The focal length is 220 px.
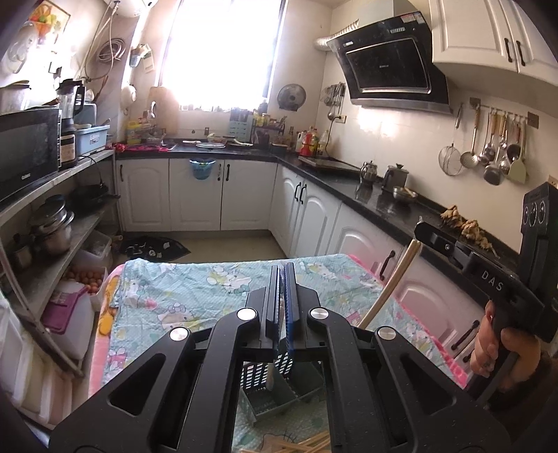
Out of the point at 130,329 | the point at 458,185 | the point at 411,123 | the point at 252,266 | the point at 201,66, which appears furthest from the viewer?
the point at 201,66

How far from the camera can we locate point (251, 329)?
7.5 cm

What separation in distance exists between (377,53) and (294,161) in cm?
96.8

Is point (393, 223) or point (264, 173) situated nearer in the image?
point (393, 223)

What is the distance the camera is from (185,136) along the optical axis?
1.776 meters

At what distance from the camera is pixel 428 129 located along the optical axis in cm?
95.3

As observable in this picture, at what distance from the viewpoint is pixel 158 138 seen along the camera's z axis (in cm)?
145.3

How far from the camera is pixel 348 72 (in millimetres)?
1309

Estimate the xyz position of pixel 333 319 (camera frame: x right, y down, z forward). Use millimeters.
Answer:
(21, 37, 75)

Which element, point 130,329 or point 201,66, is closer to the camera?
point 130,329

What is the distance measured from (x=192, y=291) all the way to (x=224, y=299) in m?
0.085

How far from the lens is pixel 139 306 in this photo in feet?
1.291

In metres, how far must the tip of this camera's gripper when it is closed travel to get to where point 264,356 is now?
0.066

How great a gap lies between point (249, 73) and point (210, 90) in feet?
1.380

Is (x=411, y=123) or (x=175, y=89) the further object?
(x=175, y=89)

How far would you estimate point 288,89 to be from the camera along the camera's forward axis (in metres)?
1.871

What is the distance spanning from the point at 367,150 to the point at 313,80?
1087mm

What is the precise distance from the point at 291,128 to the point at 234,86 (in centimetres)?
72.9

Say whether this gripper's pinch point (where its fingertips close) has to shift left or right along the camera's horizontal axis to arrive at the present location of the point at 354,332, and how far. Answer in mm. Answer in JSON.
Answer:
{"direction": "right", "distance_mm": 28}

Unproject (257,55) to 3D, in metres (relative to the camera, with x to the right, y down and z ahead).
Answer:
(-0.214, -1.696, 1.703)

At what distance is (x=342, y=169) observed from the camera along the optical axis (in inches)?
50.97

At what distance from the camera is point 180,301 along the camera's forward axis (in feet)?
1.455

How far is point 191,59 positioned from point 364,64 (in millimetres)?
1566

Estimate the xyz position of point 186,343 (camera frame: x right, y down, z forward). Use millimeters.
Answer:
(-32, 42, 61)

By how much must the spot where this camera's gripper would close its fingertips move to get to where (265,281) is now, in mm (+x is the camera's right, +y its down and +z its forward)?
(-34, 126, 439)

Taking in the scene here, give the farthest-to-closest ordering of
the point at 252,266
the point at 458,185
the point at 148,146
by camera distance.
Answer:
1. the point at 148,146
2. the point at 458,185
3. the point at 252,266

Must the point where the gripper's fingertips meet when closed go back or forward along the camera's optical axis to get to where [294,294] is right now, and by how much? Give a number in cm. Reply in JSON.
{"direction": "back", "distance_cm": 3.6}
